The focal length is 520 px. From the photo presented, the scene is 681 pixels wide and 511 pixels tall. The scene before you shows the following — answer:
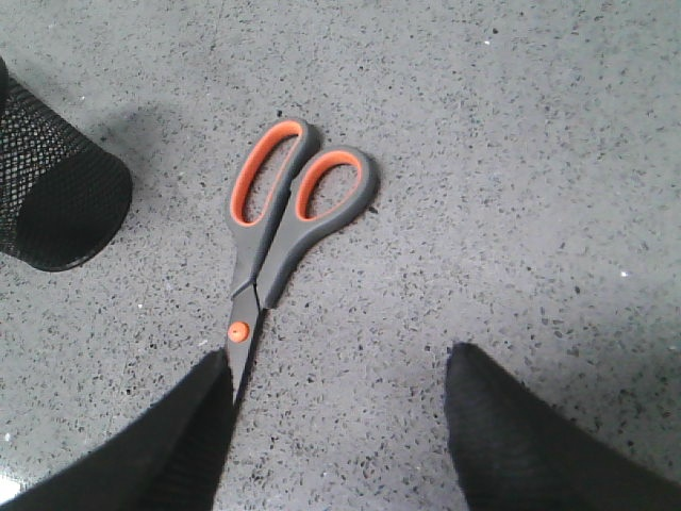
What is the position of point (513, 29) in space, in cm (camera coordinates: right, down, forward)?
(9.0, -11.5, 28.1)

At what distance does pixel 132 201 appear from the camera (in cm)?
31.2

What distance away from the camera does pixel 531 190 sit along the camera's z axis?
0.793 ft

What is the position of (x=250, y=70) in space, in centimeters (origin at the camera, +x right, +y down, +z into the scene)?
(-5.9, -10.9, 32.9)

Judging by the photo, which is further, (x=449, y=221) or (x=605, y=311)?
(x=449, y=221)

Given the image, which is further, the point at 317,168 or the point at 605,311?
the point at 317,168

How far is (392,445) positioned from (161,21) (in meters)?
0.325

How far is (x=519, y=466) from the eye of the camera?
0.077 m

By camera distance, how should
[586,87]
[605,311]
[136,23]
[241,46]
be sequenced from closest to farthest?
[605,311]
[586,87]
[241,46]
[136,23]

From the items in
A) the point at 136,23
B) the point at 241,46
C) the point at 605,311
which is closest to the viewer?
the point at 605,311

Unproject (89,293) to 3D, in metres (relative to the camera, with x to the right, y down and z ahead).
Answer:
(-0.143, 0.027, 0.294)

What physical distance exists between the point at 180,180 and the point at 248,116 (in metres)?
0.056

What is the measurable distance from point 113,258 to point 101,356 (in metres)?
0.056

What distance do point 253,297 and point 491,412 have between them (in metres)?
0.181

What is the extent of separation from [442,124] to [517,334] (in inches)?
4.53

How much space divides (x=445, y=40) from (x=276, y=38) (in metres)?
0.110

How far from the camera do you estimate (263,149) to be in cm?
28.8

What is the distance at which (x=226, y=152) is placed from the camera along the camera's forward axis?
0.308m

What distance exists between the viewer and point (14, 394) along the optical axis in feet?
0.922

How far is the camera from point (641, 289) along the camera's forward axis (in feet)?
0.694

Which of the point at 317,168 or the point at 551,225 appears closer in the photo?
the point at 551,225

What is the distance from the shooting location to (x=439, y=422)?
21.4 cm

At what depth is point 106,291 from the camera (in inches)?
11.44
